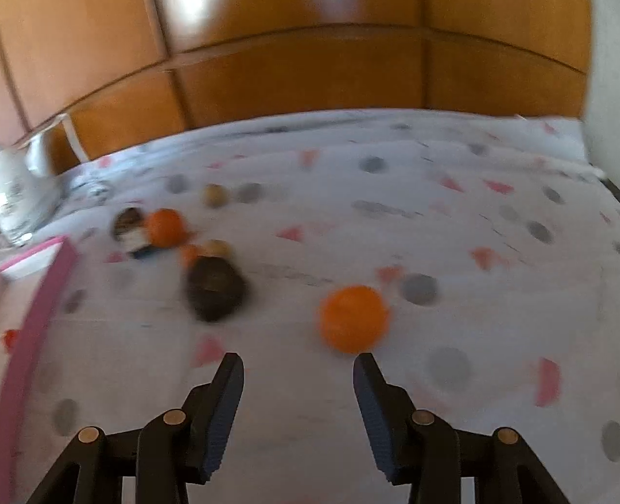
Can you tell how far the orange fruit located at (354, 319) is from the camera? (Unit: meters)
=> 0.158 m
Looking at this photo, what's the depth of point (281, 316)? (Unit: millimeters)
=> 198 mm
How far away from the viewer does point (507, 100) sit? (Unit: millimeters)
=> 391 mm
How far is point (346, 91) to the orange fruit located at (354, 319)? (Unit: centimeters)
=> 38.5 cm
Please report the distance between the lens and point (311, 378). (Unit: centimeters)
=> 16.3 cm
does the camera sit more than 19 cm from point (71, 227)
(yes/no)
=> yes
